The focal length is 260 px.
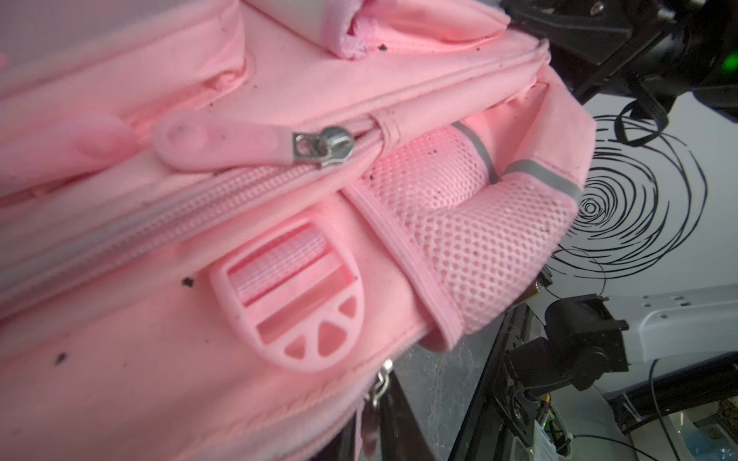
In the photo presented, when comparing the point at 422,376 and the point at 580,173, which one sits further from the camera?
the point at 422,376

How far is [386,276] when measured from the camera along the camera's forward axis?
0.08 metres

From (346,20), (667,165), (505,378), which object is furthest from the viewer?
(667,165)

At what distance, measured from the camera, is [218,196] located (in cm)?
6.4

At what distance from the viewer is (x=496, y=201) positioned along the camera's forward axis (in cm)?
9.3

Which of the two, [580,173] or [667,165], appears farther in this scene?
[667,165]

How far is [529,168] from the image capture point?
0.10 m

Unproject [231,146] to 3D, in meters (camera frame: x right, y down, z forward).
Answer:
(-0.034, -0.020, 0.064)

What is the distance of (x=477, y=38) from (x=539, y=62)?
43 mm

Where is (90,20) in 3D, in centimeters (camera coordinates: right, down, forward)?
(-6.8, -4.9, 6.4)

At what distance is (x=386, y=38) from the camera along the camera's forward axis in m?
0.10

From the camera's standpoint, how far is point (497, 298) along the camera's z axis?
0.260 ft

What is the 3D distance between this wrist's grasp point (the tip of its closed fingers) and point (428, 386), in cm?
22.4

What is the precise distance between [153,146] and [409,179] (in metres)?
0.07

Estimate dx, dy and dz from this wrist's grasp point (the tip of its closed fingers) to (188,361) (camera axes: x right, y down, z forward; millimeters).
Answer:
(-46, -20, -30)

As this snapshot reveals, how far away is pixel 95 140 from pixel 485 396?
1.315 ft

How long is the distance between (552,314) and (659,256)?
0.35m

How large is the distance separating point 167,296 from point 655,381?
795 millimetres

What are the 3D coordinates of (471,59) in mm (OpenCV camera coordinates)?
(45, -70, 112)

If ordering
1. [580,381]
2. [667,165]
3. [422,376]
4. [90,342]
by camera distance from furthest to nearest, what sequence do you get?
[667,165] > [580,381] > [422,376] > [90,342]

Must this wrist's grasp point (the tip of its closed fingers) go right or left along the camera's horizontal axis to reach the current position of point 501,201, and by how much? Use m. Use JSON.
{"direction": "right", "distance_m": 0.048}

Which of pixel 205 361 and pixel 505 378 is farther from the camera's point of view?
pixel 505 378

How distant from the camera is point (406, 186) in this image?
0.292ft

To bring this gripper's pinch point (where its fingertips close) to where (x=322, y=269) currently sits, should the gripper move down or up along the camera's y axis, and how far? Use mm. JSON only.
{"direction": "up", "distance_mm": 41}

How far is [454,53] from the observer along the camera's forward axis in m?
0.11

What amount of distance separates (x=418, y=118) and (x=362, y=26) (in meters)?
0.04

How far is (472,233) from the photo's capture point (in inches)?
3.24
